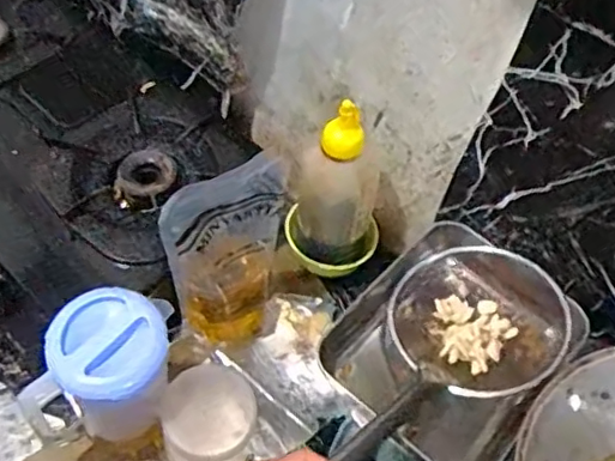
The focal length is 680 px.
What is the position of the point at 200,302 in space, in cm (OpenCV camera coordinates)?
(-11.3, 7.5, 72.4)

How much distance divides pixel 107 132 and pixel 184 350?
10.61 inches

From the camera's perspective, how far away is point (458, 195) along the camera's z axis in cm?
73.6

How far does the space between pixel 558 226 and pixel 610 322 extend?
11.4cm

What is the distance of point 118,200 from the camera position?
0.753 meters

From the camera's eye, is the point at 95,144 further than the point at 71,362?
Yes

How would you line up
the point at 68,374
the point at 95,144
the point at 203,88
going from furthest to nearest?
the point at 203,88 → the point at 95,144 → the point at 68,374

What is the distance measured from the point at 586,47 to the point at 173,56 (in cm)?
52.3

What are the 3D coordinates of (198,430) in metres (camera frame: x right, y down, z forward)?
(-0.098, 0.178, 0.621)

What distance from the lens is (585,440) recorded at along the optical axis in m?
0.602

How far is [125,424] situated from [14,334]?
6.59 inches

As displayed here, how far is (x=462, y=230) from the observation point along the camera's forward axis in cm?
77.0

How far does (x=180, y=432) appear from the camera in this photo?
621 mm

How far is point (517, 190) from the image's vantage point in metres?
0.693

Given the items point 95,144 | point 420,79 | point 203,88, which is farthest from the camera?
point 203,88

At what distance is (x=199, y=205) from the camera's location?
614 mm

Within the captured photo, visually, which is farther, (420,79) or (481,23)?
(420,79)

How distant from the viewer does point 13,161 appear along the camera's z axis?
0.760m

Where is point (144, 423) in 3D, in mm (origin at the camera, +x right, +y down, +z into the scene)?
(-156, 184, 662)

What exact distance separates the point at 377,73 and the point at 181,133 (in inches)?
9.26

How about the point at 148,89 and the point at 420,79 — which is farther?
the point at 148,89

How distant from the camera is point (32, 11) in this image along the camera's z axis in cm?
92.4

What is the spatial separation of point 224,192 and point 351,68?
21.8cm
